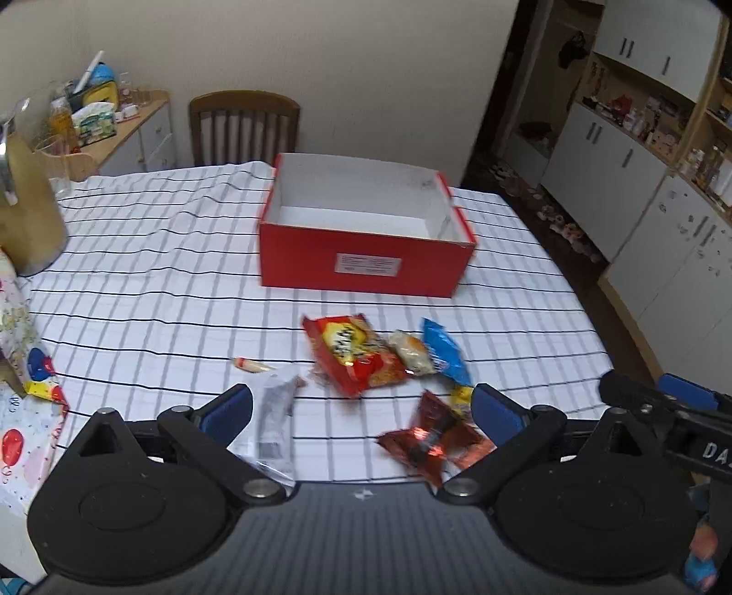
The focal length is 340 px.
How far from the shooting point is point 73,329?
35.4 cm

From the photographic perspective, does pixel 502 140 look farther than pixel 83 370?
Yes

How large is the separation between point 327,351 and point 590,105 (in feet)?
9.113

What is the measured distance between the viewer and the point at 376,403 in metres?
0.378

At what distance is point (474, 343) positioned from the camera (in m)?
0.461

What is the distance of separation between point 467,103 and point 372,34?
1.646 ft

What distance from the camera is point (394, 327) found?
45.8cm

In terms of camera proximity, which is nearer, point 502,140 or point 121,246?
point 121,246

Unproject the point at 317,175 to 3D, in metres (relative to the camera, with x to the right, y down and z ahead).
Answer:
(-0.076, -0.224, 0.562)

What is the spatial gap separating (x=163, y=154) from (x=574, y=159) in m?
2.605

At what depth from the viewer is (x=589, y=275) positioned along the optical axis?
2010 mm

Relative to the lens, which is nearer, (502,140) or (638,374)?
(638,374)

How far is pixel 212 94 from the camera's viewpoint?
1.010 metres

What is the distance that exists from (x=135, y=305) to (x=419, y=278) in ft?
1.324

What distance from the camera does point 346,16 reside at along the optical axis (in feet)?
2.922

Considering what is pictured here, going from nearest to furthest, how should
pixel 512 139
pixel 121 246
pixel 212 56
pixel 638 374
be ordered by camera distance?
pixel 121 246, pixel 212 56, pixel 638 374, pixel 512 139

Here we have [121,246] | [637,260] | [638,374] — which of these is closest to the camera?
[121,246]

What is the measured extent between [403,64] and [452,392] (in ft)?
4.012

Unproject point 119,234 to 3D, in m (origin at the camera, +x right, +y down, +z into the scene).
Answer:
(-0.433, -0.126, 0.491)

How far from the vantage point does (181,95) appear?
997 mm

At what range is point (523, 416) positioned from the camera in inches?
3.81

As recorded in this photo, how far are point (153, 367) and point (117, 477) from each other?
1.189ft

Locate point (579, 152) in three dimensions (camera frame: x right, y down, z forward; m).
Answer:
(1.614, -1.131, 1.973)
